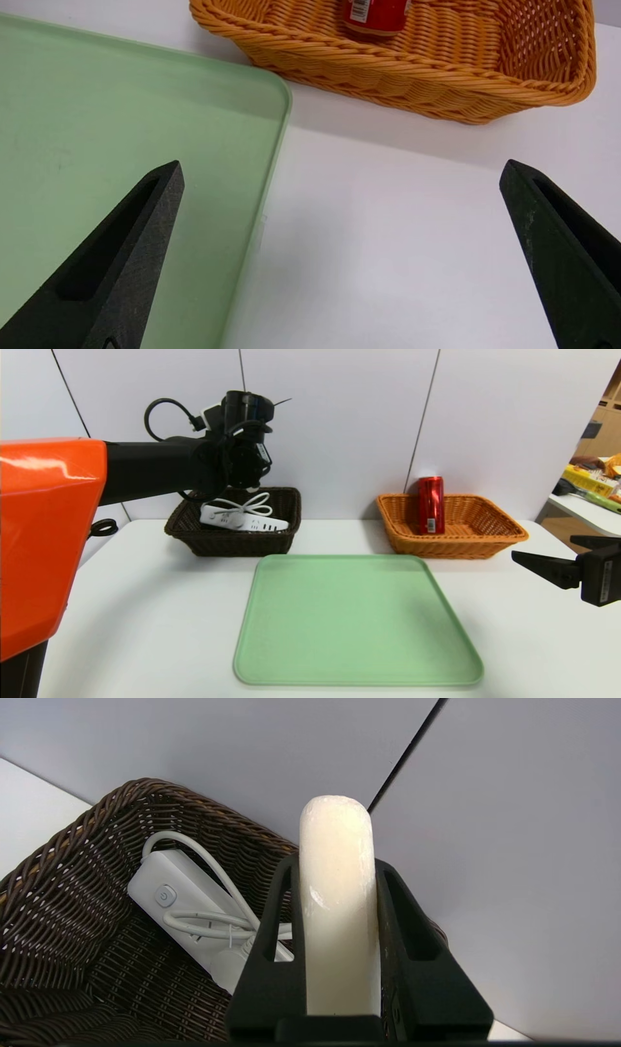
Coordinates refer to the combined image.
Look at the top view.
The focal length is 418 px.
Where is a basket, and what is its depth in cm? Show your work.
Position in the image: (404, 79)
Opposite edges: (232, 41), (594, 41)
Span in pixels = 594 - 232 = 362 px
Real span: about 26.3 cm
Depth = focal length * real span / span in pixels = 418 * 26.3 / 362 = 30.4 cm
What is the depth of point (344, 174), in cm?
34.4
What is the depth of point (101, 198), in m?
0.320
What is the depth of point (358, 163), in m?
0.350
